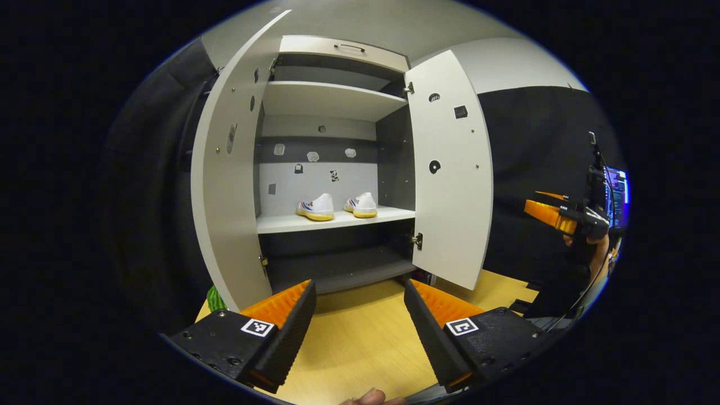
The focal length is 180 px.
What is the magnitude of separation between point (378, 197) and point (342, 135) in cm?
32.0

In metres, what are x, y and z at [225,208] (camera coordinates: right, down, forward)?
(-0.159, 0.006, 0.170)

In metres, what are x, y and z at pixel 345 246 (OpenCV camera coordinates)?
(-0.054, 0.191, 0.689)

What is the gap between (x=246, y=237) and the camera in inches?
10.06

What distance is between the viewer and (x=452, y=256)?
0.395m

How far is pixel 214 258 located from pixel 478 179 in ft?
1.505

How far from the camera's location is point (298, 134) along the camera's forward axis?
1.928 feet

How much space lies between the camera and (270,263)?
51.7cm

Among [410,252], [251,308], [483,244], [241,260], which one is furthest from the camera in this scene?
[410,252]

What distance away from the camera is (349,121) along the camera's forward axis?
65.0 centimetres

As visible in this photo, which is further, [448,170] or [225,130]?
[448,170]

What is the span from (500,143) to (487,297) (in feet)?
3.611

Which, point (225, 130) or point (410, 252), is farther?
point (410, 252)

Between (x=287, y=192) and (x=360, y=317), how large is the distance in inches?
20.72

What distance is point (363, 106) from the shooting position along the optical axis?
21.39 inches

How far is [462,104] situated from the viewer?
316 millimetres

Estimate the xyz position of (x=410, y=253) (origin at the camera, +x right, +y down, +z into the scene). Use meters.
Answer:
(0.169, 0.185, 0.549)

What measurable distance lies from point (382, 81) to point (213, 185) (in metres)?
0.714

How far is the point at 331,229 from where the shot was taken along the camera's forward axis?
66.9 centimetres

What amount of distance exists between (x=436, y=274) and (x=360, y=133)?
0.637 m

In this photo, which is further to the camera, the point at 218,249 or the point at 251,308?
the point at 218,249

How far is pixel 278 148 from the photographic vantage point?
1.867ft

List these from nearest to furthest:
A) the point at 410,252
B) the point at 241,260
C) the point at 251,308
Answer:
the point at 251,308, the point at 241,260, the point at 410,252
